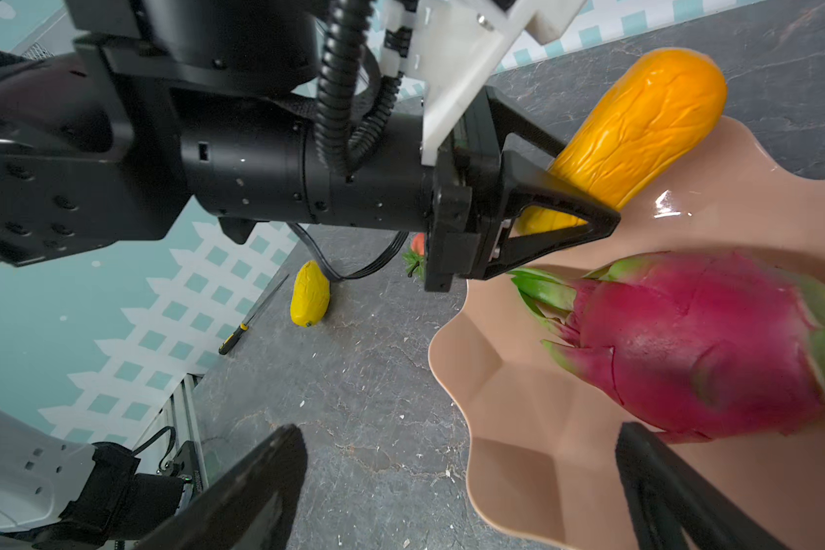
If x were measured leftward from the right edge, which of the yellow oblong fruit @ (657, 113) and the image centre would have the higher x, the centre or the object? Answer in JSON.
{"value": "the centre"}
If the gripper moves right in the camera's view, relative to the dragon fruit @ (720, 342) is it heading away from it or toward it? Answer in JSON.
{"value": "toward it"}
If only the right half of the picture were blacked out, would the yellow oblong fruit @ (657, 113) be mostly blacked out too? Answer in JSON.
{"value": "yes"}
Suppose the image is rotated 180 degrees. Which of the yellow oblong fruit @ (657, 113) or the dragon fruit @ (720, 342) would end up nearer the bottom edge? Answer in JSON.
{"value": "the yellow oblong fruit"}
Looking at a transparency of this image from its reverse side, is the dragon fruit @ (720, 342) to the right or left? Answer in JSON.
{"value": "left"}
